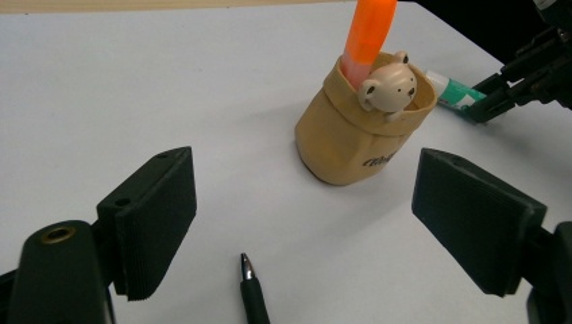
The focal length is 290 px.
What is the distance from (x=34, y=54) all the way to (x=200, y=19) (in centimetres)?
16.0

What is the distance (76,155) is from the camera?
191 millimetres

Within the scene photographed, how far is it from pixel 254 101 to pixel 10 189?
178 millimetres

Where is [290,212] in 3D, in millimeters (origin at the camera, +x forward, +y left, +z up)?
(205, -3, -35)

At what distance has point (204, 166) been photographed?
21.1 centimetres

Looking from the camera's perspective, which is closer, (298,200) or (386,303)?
(386,303)

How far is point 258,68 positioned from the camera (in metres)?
0.299

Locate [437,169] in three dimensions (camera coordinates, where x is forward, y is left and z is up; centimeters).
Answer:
(9.2, -4.8, -0.2)

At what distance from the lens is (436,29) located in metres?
0.491

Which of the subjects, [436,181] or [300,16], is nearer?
[436,181]

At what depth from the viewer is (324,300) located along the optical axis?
0.174 m

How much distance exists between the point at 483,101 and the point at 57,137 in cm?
38.7

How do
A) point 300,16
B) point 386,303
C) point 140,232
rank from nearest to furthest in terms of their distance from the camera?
point 140,232, point 386,303, point 300,16

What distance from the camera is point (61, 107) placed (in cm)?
21.2

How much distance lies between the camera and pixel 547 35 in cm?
29.6

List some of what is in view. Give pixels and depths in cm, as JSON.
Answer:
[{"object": "orange highlighter", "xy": [367, 27], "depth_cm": 15.9}]

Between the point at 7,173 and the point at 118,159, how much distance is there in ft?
0.191

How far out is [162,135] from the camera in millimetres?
219
